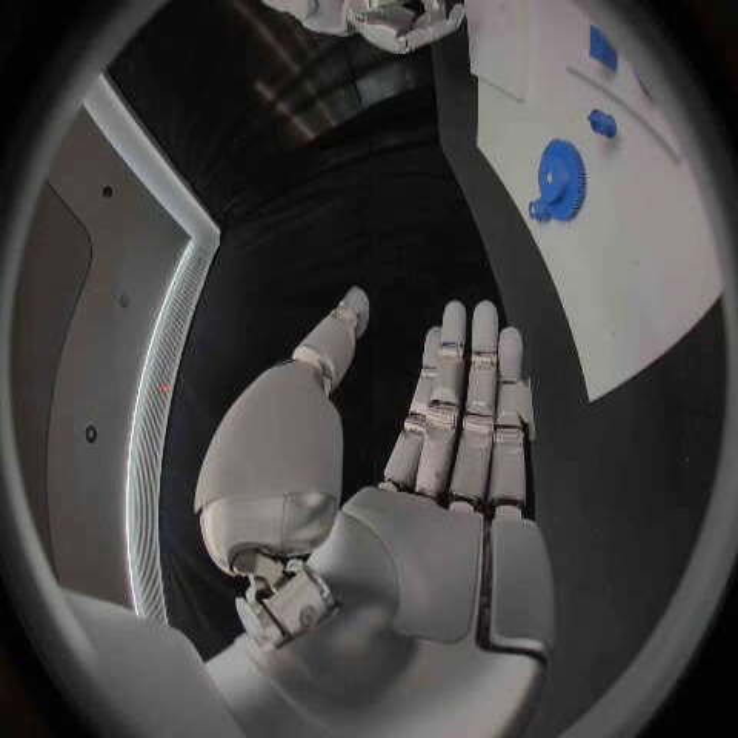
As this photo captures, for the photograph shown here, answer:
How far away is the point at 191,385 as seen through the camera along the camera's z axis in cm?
110.4

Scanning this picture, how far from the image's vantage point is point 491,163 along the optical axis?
0.26m

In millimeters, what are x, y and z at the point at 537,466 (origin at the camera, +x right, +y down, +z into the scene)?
(242, 113, 240)

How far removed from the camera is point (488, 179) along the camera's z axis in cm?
28.5

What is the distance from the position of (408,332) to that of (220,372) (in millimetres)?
1046

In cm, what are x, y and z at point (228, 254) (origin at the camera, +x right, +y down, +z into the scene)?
(-113.1, -72.9, 133.5)

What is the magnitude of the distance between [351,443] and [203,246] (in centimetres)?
185.5

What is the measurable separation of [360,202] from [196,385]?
1.36 meters

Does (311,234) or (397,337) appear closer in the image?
(397,337)

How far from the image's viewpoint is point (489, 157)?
0.832ft

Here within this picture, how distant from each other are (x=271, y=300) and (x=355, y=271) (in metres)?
0.48

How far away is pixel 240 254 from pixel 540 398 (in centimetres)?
171.4

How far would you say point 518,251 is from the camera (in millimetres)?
242

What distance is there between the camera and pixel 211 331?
1153 millimetres

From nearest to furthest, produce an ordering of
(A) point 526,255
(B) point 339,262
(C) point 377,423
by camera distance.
(A) point 526,255 < (C) point 377,423 < (B) point 339,262

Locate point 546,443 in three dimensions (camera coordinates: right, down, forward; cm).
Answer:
(23.1, 7.8, 21.6)

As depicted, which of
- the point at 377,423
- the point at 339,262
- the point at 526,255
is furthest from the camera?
the point at 339,262

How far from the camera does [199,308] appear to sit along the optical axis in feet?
4.24

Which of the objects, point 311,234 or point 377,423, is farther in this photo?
point 311,234

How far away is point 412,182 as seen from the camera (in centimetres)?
95.4

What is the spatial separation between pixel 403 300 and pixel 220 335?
1109 millimetres

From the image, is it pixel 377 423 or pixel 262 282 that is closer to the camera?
pixel 377 423

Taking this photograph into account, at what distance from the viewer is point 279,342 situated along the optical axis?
3.075ft
